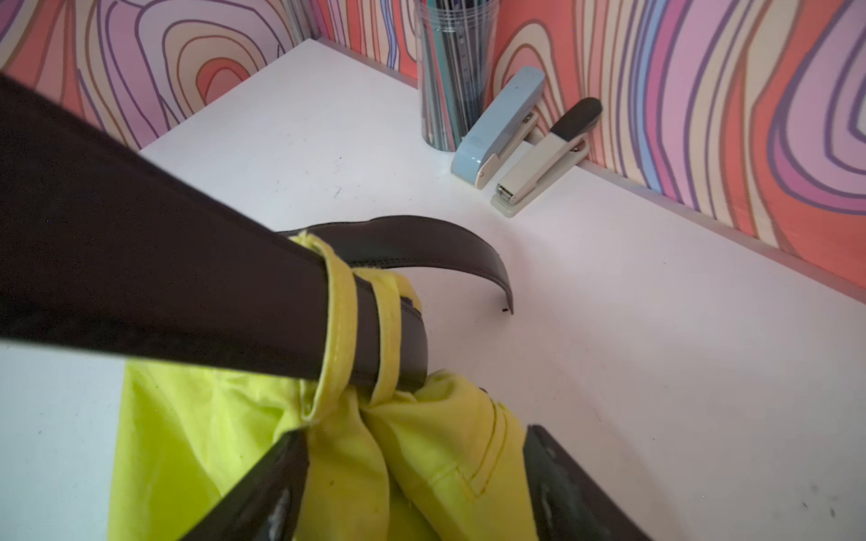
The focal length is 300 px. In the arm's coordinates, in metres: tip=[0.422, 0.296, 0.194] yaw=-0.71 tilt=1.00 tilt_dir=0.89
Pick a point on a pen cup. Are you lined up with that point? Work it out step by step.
Pen cup: at (455, 25)
Going straight down, the gripper lands at: (430, 456)
Error right in the picture ≈ 0.031 m
Error up in the picture ≈ 0.330 m
Picture right, in the arm's axes = (cos(yaw), sin(yaw)) = (cos(-0.71), sin(-0.71)) = (0.758, -0.652)
Picture up, in the arm's axes = (-sin(yaw), cos(yaw)) = (0.652, 0.758)
Move = error right × picture right + error up × picture up = 0.031 × (0.758, -0.652) + 0.330 × (0.652, 0.758) = (0.239, 0.230) m
Goal = tip + move = (0.422, 0.296) + (0.239, 0.230) = (0.661, 0.526) m
Distance to move = √(0.239² + 0.230²) = 0.332 m
Lined up (within 0.02 m)? 0.332 ≥ 0.02, so no
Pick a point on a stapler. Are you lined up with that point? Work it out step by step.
Stapler: at (557, 153)
Going straight down, the gripper lands at: (430, 456)
Error right in the picture ≈ 0.148 m
Error up in the picture ≈ 0.276 m
Picture right, in the arm's axes = (cos(yaw), sin(yaw)) = (cos(-0.71), sin(-0.71)) = (0.758, -0.652)
Picture up, in the arm's axes = (-sin(yaw), cos(yaw)) = (0.652, 0.758)
Move = error right × picture right + error up × picture up = 0.148 × (0.758, -0.652) + 0.276 × (0.652, 0.758) = (0.292, 0.113) m
Goal = tip + move = (0.422, 0.296) + (0.292, 0.113) = (0.714, 0.409) m
Distance to move = √(0.292² + 0.113²) = 0.313 m
Lined up (within 0.02 m)? 0.313 ≥ 0.02, so no
